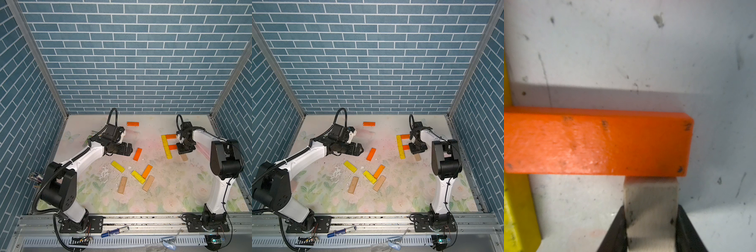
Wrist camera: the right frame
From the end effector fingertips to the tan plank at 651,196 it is 2.9 cm.
